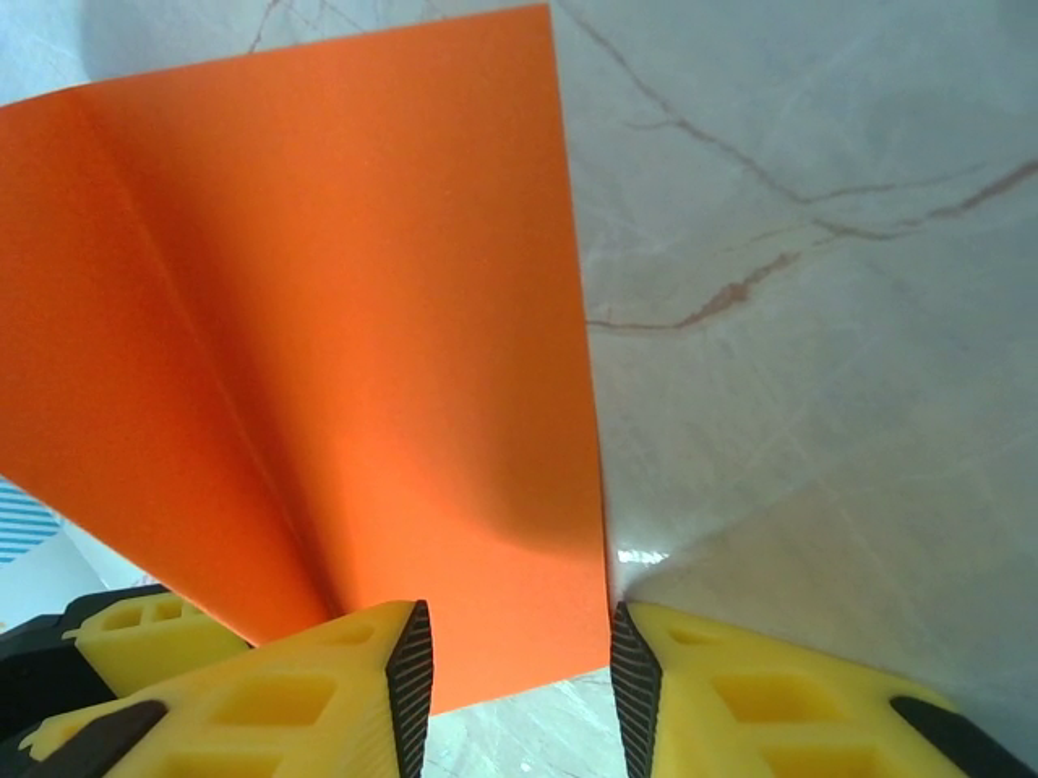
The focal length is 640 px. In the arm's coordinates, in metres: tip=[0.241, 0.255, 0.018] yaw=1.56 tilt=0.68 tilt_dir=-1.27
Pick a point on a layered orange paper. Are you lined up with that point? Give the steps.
Layered orange paper: pixel (297, 376)
Where the gripper would land if lowered vertically: (551, 595)
Error right in the image ≈ -0.045 m
Error up in the image ≈ 0.027 m
Image right, in the arm's axes = (cos(yaw), sin(yaw)) = (cos(1.56), sin(1.56)) = (0.011, 1.000)
Image up, in the arm's axes = (-sin(yaw), cos(yaw)) = (-1.000, 0.011)
Move = error right * image right + error up * image up = -0.045 * (0.011, 1.000) + 0.027 * (-1.000, 0.011) = (-0.027, -0.045) m
Target = tip + move = (0.241, 0.255) + (-0.027, -0.045) = (0.214, 0.210) m
Distance to move = sqrt((-0.027)^2 + (-0.045)^2) = 0.052 m
Lined up (within 0.02 m)? 0.052 >= 0.02, so no
